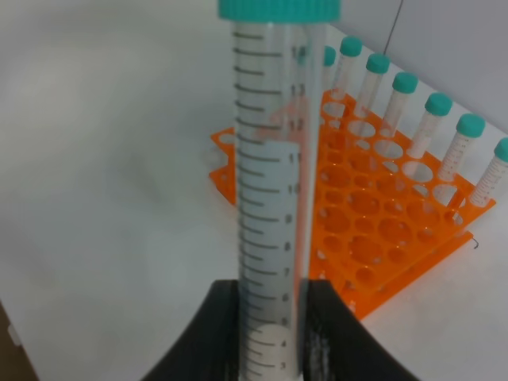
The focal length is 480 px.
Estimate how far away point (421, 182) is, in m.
0.438
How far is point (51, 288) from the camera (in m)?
0.375
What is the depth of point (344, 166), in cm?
44.0
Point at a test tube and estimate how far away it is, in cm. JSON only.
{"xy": [438, 106], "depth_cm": 41.5}
